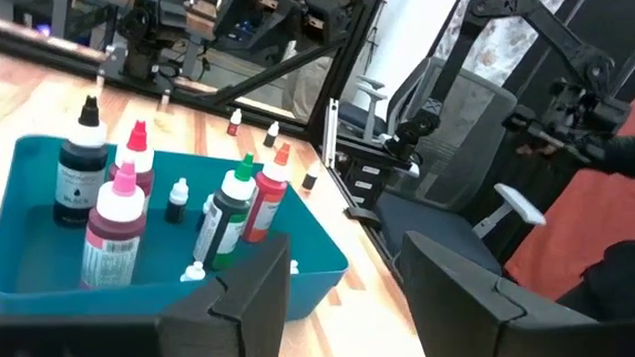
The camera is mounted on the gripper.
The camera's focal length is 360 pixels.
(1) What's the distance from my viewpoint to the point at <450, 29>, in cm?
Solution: 350.9 cm
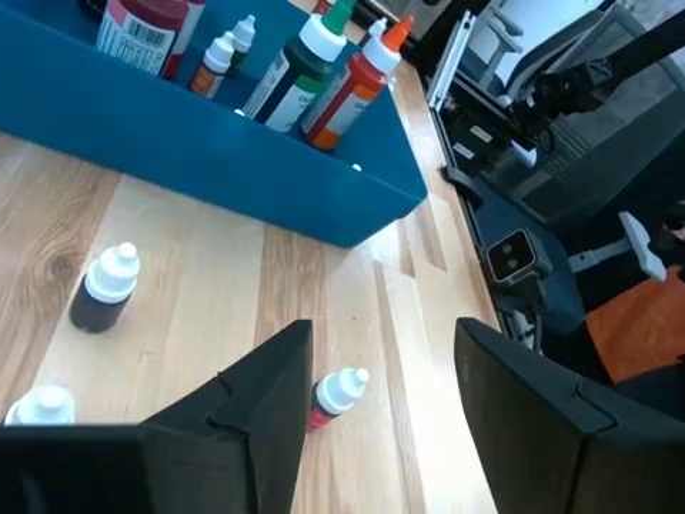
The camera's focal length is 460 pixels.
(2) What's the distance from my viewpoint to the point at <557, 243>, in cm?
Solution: 193.8 cm
